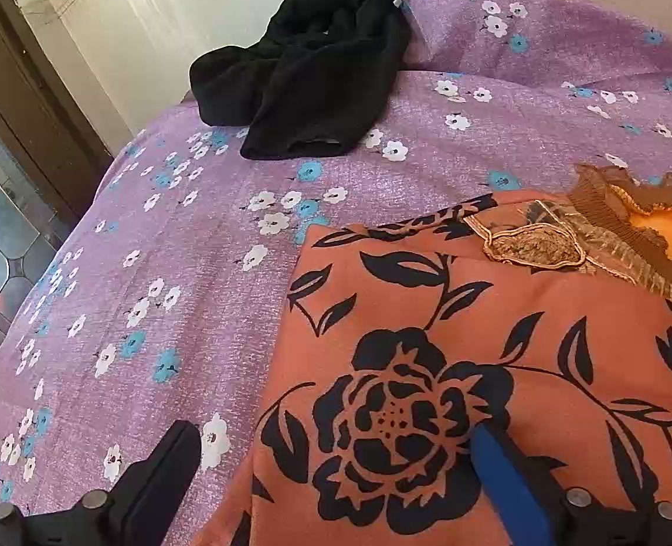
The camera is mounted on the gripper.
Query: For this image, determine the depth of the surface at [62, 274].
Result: Depth: 353mm.
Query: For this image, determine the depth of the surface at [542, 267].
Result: Depth: 148mm.
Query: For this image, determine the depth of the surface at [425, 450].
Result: Depth: 99mm.
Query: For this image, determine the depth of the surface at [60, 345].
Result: Depth: 252mm.
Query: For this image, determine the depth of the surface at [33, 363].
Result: Depth: 251mm.
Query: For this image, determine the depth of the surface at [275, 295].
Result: Depth: 199mm.
